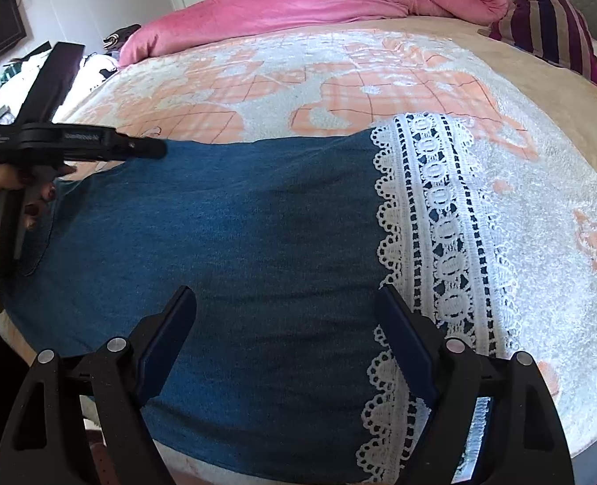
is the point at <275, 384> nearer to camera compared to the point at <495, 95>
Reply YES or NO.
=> YES
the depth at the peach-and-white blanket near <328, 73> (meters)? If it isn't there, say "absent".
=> 0.313 m
